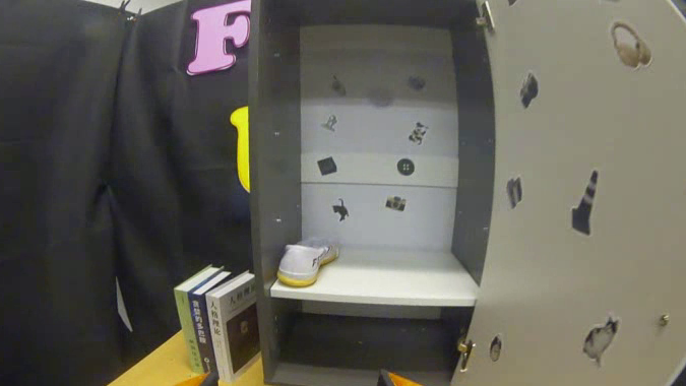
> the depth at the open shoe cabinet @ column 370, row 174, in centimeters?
72.8
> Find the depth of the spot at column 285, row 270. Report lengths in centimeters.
50.6
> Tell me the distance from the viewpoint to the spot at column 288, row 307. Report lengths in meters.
0.589
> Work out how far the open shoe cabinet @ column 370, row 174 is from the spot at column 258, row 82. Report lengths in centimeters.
36.3
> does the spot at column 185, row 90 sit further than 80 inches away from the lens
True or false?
False.
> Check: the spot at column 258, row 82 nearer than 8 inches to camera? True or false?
False.
